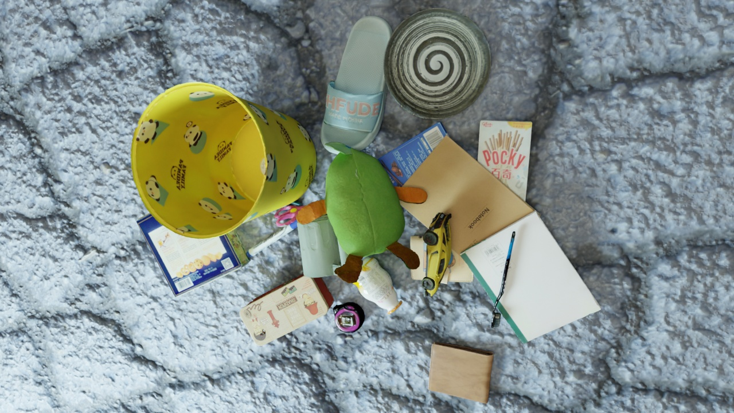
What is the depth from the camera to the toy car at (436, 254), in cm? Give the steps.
Edges: (437, 213), (436, 291)
Real span parallel to the image plane ≈ 13.4 cm
Span in pixels = √((437 - 436)² + (291 - 213)²) = 78 px
Focal length ≈ 530 px
Depth = focal length × real span / span in pixels = 530 × 13.4 / 78 = 91.1 cm
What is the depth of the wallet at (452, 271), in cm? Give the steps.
Edges: (410, 271), (473, 279)
Real span parallel to the image plane ≈ 11.5 cm
Span in pixels = √((473 - 410)² + (279 - 271)²) = 64 px
Depth = focal length × real span / span in pixels = 530 × 11.5 / 64 = 95.2 cm
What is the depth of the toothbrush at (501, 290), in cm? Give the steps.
Edges: (512, 232), (495, 327)
Real span parallel to the image plane ≈ 16.7 cm
Span in pixels = √((512 - 495)² + (327 - 232)²) = 97 px
Depth = focal length × real span / span in pixels = 530 × 16.7 / 97 = 91.2 cm
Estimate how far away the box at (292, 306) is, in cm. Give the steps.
Edges: (246, 327), (327, 287)
Real span parallel to the image plane ≈ 17.8 cm
Span in pixels = √((327 - 246)² + (327 - 287)²) = 90 px
Depth = focal length × real span / span in pixels = 530 × 17.8 / 90 = 104.8 cm
